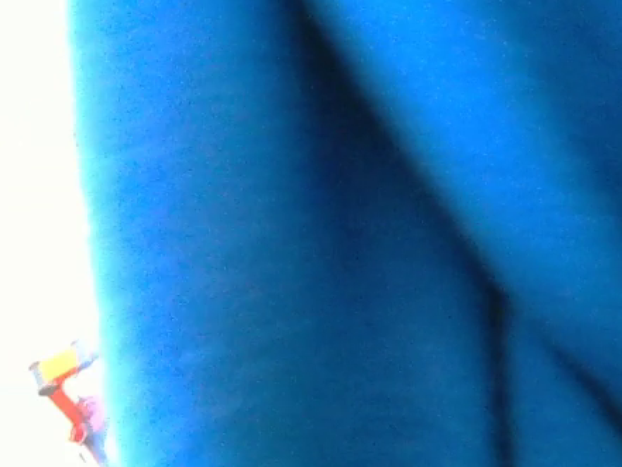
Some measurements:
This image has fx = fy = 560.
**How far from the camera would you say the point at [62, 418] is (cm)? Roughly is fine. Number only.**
69

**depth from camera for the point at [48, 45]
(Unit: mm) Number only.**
617

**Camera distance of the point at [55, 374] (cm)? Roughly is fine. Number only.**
67

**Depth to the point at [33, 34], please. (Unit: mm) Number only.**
606

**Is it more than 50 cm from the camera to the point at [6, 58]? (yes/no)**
Yes

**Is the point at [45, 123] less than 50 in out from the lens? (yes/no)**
Yes

